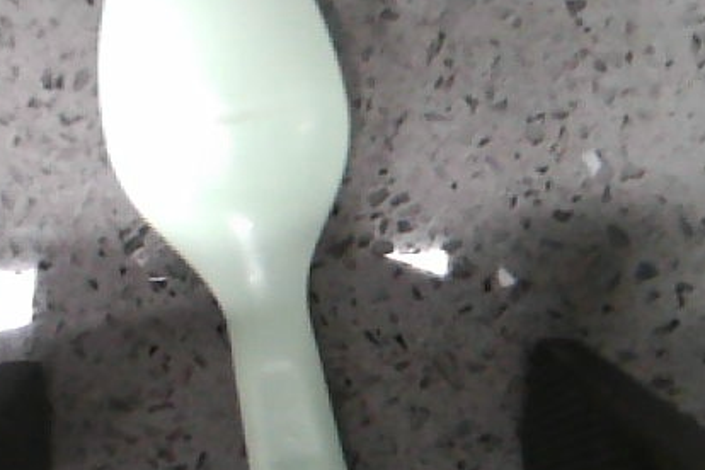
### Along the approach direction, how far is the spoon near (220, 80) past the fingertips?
Estimated 1.0 cm.

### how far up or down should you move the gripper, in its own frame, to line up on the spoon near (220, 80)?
It's 4.5 cm up in the gripper's frame.

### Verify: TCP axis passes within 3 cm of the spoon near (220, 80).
nope

